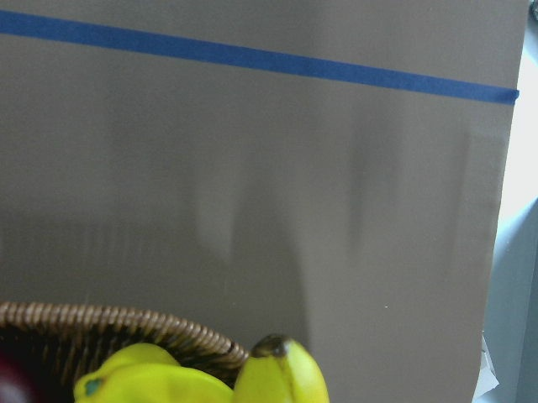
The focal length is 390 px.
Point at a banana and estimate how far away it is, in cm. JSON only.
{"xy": [281, 373], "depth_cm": 13.2}
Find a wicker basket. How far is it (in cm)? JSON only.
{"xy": [68, 339], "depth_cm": 17.8}
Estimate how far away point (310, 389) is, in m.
0.14
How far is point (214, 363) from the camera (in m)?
0.18
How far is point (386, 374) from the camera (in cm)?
25.3
